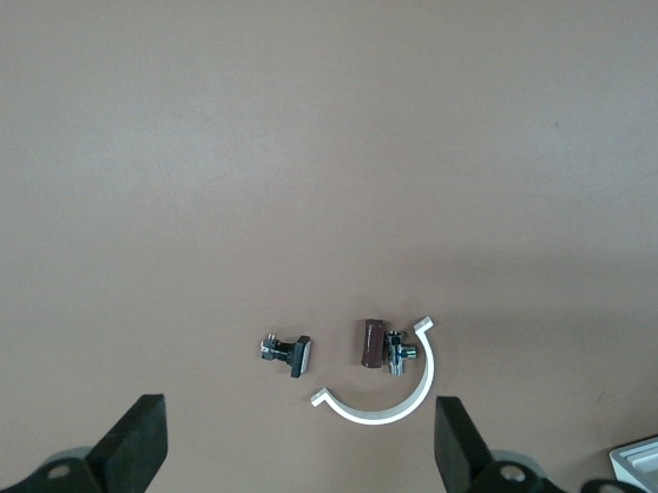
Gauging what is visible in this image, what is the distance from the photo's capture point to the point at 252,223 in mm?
618

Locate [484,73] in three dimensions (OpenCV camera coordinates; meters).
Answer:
(0.201, -0.224, 0.591)

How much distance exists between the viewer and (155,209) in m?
0.618

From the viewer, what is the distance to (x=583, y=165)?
60.1 centimetres

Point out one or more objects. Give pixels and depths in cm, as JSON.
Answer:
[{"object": "white clip", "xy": [373, 414], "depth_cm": 63.6}]

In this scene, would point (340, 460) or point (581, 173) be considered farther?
point (340, 460)

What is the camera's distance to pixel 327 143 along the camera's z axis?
604 mm

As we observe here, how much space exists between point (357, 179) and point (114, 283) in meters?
0.363

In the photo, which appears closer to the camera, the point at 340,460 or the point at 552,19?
the point at 552,19

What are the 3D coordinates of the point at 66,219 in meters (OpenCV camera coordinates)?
(-0.359, -0.036, 0.621)

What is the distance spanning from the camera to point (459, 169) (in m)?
0.605

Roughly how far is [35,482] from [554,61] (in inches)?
26.42

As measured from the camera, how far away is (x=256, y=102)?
1.969 ft

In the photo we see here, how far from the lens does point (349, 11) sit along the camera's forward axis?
23.07 inches

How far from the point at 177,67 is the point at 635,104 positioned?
60.0 centimetres

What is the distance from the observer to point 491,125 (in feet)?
1.962

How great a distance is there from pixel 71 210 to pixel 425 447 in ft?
1.945
